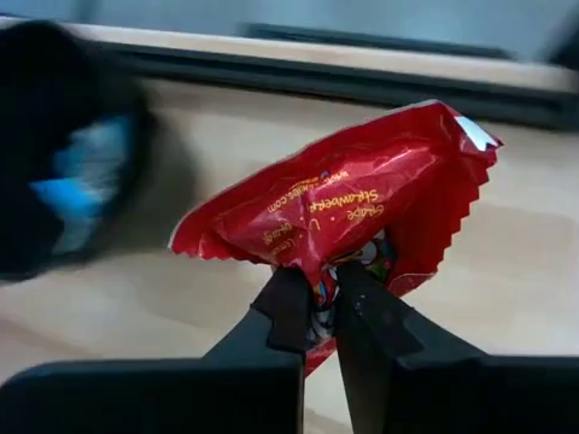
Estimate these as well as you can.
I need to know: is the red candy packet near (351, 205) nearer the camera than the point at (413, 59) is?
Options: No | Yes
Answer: Yes
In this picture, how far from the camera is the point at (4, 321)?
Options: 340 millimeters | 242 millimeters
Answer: 340 millimeters
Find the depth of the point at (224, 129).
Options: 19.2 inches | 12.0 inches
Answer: 12.0 inches
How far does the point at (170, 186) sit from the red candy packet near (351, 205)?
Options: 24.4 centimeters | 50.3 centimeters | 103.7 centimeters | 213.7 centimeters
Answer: 24.4 centimeters
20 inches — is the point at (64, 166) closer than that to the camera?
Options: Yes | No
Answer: Yes
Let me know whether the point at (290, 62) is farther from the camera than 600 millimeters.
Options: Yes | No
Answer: No
